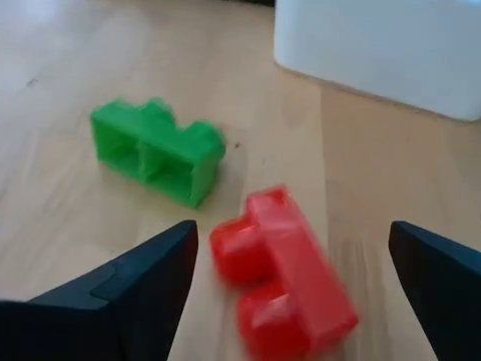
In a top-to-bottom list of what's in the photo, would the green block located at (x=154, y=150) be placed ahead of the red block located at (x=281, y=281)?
yes
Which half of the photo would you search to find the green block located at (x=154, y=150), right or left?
left
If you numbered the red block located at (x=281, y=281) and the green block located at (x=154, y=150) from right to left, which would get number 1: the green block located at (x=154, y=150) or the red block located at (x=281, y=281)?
the red block
